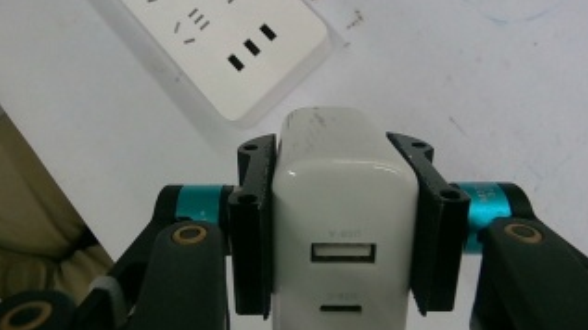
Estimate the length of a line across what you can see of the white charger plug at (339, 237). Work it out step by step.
Actual span ≈ 2.8 cm
Opposite edges: (273, 237), (412, 237)
Apparent span = 412 − 273 = 139 px
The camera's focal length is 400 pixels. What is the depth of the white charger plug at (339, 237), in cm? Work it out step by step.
Depth = focal length × actual span ÷ apparent span = 400 × 2.8 ÷ 139 = 8.1 cm
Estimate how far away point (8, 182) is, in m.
0.443
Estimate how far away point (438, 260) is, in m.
0.077
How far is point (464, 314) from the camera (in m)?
0.243
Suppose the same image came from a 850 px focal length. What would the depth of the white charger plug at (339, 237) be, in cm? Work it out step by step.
Depth = focal length × actual span ÷ apparent span = 850 × 2.8 ÷ 139 = 17.1 cm
